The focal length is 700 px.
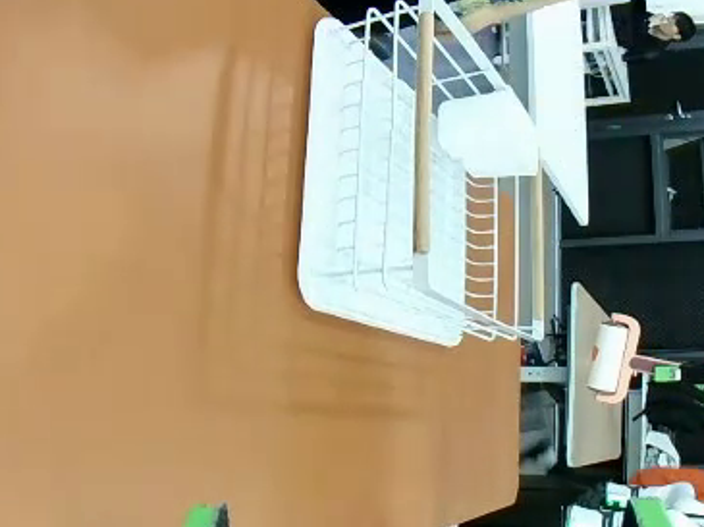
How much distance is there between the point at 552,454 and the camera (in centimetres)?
214.3

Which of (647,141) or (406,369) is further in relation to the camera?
(647,141)

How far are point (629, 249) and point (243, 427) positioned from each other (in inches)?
129.97

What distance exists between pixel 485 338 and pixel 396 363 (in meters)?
0.306

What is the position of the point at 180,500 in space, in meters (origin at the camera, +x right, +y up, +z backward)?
(-0.132, -0.175, -0.494)

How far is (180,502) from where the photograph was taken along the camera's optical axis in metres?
0.494

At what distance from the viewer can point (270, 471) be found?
0.592 meters

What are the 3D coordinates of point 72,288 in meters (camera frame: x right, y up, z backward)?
(-0.182, -0.014, -0.431)

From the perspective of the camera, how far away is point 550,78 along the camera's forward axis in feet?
5.075

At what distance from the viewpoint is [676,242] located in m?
3.363

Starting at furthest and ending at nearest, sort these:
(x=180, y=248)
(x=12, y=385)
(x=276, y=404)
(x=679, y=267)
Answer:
(x=679, y=267), (x=276, y=404), (x=180, y=248), (x=12, y=385)

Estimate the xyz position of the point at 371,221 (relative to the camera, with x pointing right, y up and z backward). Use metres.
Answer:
(0.021, 0.047, -0.776)

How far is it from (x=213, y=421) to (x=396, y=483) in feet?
1.060

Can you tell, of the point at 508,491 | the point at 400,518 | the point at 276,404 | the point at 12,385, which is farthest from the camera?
the point at 508,491

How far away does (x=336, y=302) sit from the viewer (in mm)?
699

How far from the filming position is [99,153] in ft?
1.506

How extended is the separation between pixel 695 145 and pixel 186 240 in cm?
354.8

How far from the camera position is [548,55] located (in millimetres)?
1561

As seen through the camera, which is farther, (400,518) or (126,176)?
(400,518)

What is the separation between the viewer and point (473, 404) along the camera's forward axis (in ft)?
3.318

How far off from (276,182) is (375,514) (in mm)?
375

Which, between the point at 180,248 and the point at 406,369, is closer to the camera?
the point at 180,248

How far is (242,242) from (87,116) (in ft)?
0.600
